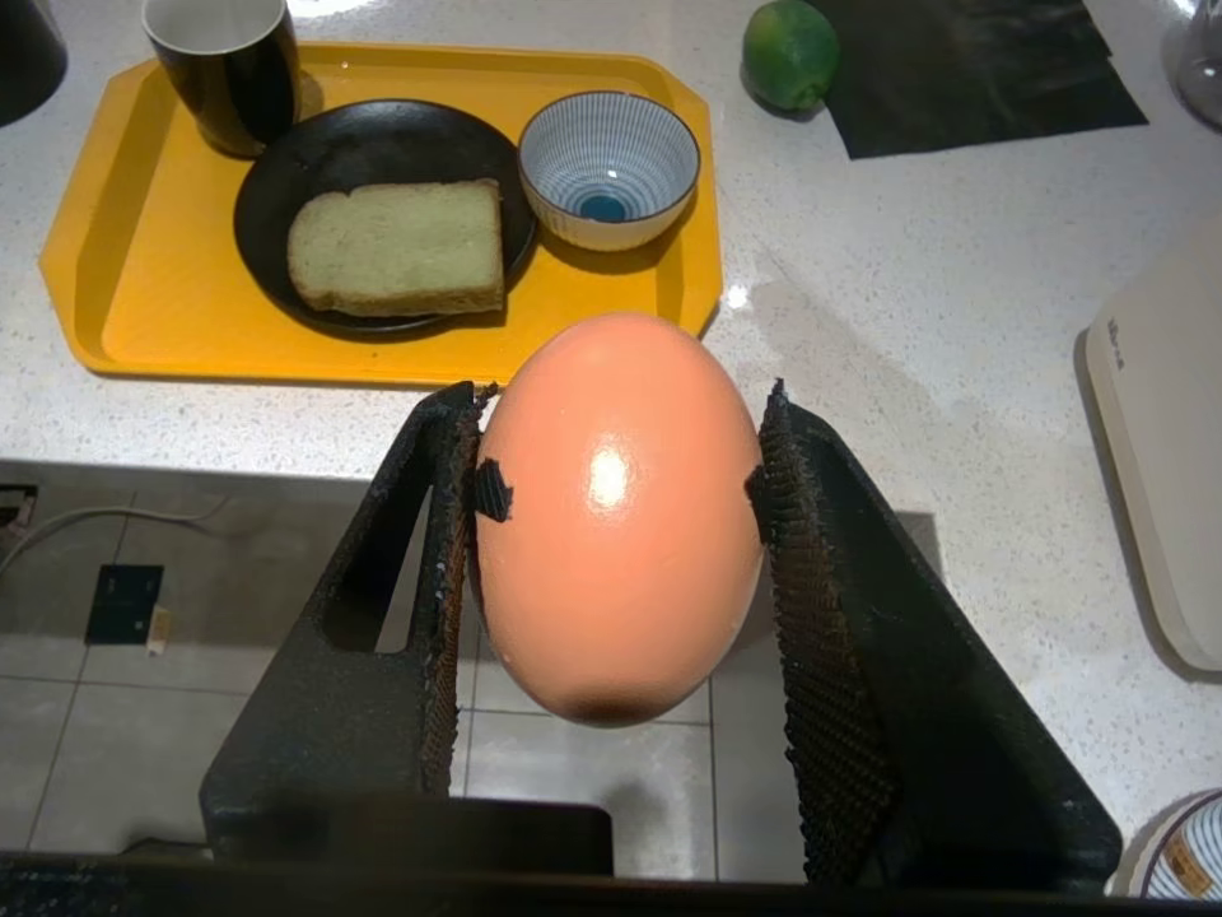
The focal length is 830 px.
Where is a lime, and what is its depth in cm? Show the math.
Location: (789, 51)
Opposite edges: (742, 58), (839, 58)
Size in the image = 839 - 742 = 97 px
True size: about 6.8 cm
Depth = focal length * true size / size in the image = 830 * 6.8 / 97 = 58.2 cm
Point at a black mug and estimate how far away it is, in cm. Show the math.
Location: (225, 64)
Opposite edges: (169, 78), (301, 78)
Size in the image = 301 - 169 = 132 px
True size: about 8.2 cm
Depth = focal length * true size / size in the image = 830 * 8.2 / 132 = 51.6 cm
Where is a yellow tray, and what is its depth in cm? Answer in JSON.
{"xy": [105, 292], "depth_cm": 53.2}
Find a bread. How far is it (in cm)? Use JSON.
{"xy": [397, 248], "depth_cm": 52.2}
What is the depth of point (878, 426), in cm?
51.2
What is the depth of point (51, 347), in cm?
52.1
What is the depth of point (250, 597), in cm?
130.9
